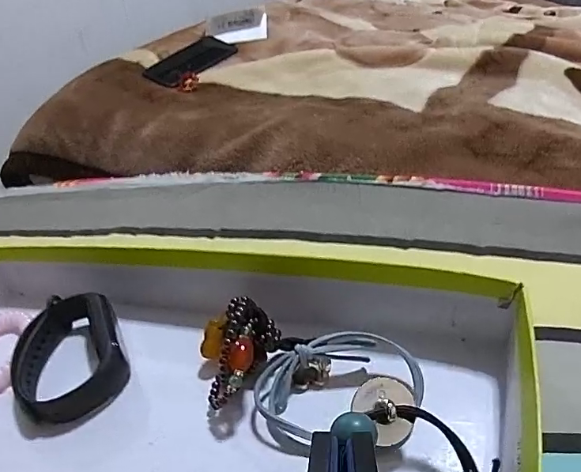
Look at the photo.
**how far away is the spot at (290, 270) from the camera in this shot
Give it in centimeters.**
Its depth is about 18.9 cm.

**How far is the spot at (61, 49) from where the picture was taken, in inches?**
Approximately 53.2 in.

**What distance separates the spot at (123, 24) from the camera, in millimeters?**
It's about 1483 mm away.

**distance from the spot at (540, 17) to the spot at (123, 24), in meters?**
~1.260 m

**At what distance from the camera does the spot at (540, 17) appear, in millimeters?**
Around 921 mm.

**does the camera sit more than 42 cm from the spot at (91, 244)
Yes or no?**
No.

